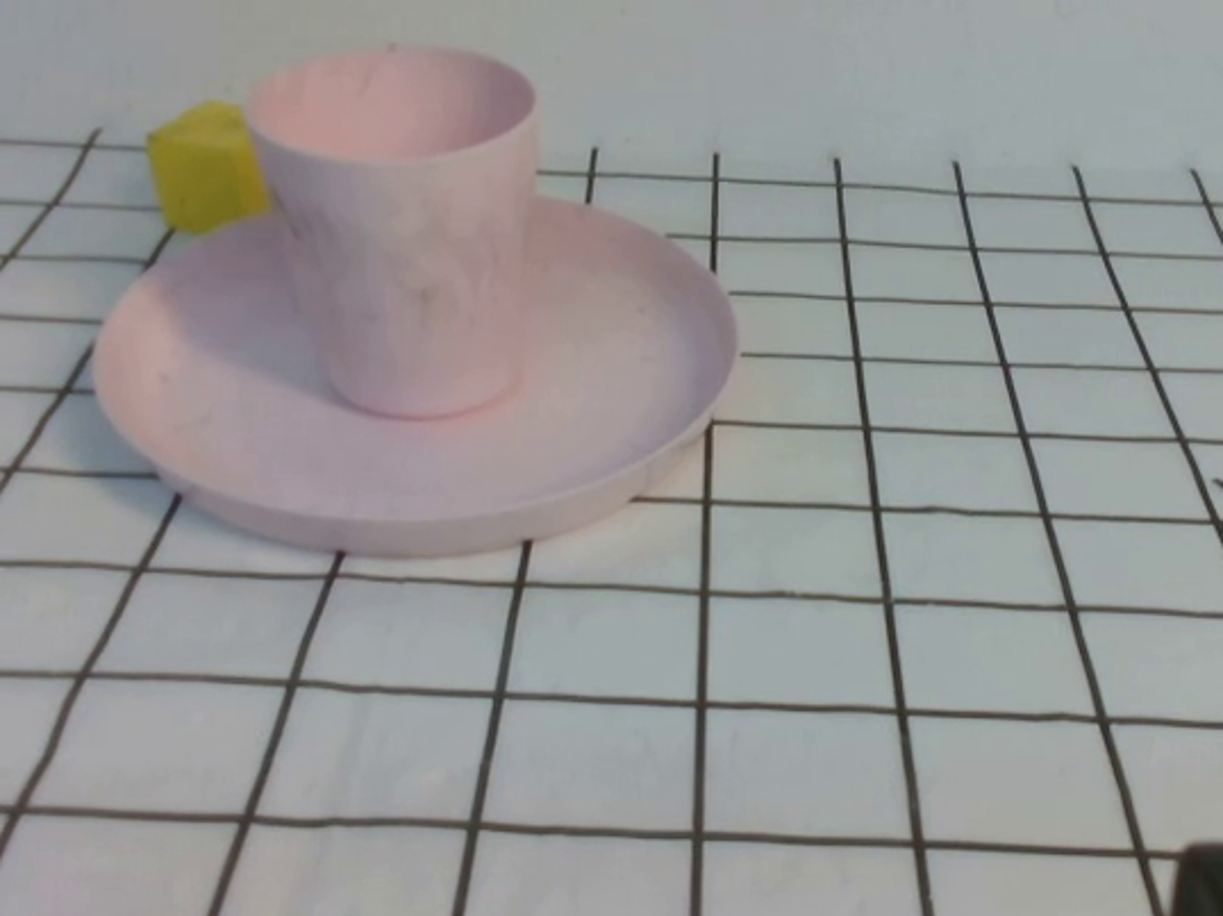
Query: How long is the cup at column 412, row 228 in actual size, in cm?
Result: Approximately 10.8 cm.
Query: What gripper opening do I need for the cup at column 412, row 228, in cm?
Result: Approximately 6.4 cm.
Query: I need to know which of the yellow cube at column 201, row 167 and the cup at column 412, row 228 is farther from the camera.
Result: The yellow cube.
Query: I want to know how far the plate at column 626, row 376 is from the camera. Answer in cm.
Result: Approximately 45.5 cm.
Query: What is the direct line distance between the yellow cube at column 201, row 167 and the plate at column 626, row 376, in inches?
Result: Approximately 7.0 in.
